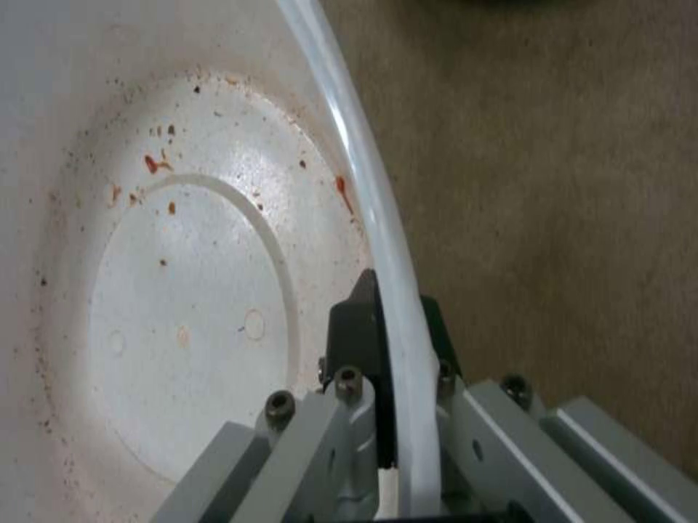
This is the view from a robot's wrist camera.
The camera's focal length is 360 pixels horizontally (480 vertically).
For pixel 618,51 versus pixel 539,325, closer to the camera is pixel 618,51.
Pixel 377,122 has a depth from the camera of 0.683m.
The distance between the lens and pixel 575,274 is 0.605m.
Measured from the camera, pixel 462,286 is 0.675m away.
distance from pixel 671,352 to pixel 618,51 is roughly 0.368m
